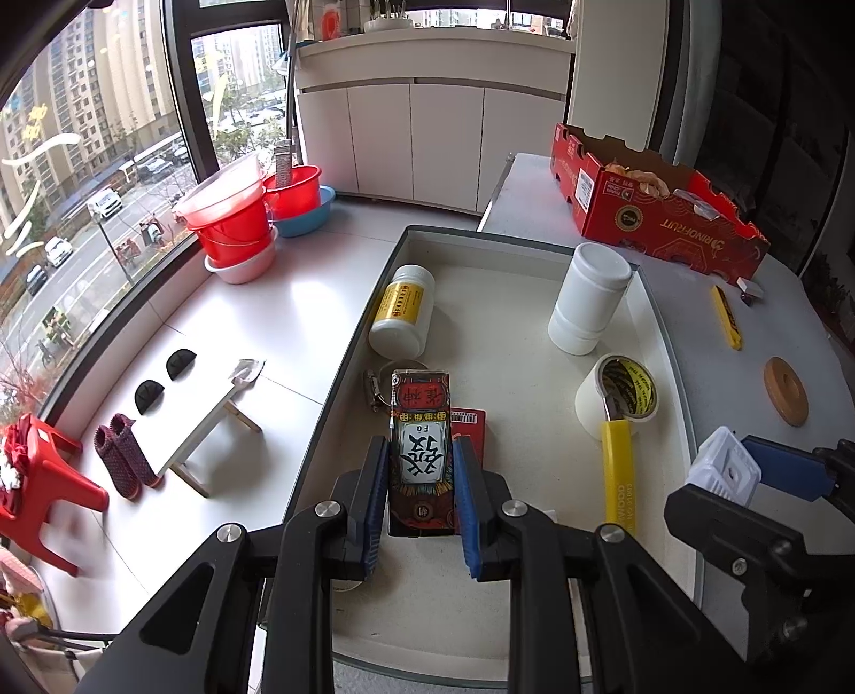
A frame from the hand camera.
What is the position of the white jar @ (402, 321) expressed in the camera frame? Axes: x forward, y left, z up. Answer in inches.

[7.3, 0.4, 1.0]

